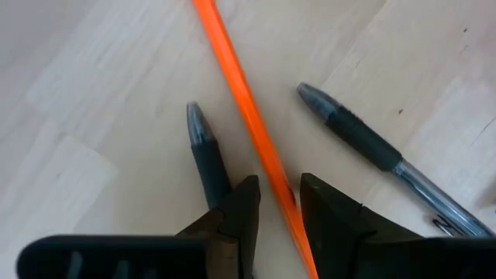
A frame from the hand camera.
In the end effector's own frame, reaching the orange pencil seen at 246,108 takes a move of 0.012 m left, 0.033 m up and 0.006 m forward.
